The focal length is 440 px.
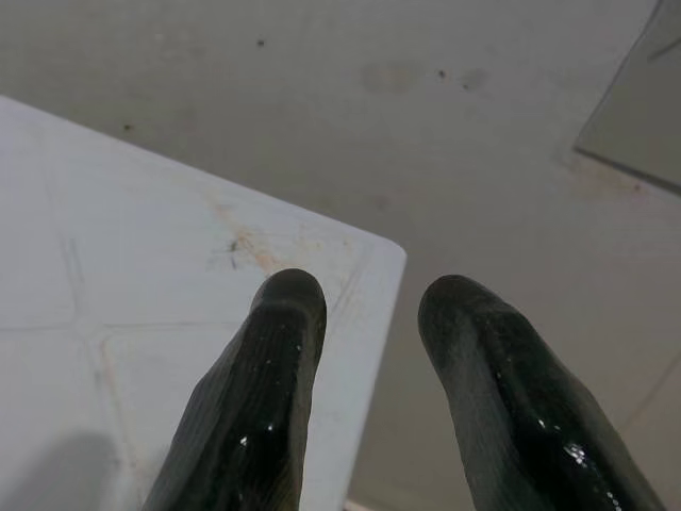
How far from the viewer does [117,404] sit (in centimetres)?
17.7

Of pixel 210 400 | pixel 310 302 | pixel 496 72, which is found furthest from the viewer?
pixel 496 72

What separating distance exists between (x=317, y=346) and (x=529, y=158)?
20.65 inches

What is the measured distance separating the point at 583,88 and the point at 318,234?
0.359 metres

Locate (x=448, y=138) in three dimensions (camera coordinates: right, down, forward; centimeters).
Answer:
(13.1, -14.5, 54.3)

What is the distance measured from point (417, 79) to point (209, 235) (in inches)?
13.57

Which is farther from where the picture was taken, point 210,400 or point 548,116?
point 548,116

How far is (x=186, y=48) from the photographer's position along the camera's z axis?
57.7 cm

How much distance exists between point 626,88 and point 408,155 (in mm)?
250

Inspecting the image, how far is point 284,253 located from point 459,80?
1.094 feet

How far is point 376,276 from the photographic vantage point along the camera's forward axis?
34.1cm

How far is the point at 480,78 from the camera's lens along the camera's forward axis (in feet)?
1.668

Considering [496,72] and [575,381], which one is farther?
[496,72]

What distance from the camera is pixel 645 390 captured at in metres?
0.608

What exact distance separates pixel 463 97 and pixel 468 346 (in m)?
0.504

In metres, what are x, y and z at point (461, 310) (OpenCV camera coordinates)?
(0.023, 0.011, 0.084)

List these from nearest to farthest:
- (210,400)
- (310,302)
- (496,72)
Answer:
(210,400) → (310,302) → (496,72)

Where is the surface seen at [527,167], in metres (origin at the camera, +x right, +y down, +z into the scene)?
(0.226, -0.107, 0.533)

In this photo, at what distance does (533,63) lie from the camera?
1.605 feet

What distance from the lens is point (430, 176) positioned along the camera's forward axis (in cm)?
56.5

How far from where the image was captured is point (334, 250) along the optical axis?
1.154ft

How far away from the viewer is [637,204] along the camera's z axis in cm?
51.8

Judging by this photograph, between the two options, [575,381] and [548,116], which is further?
[548,116]
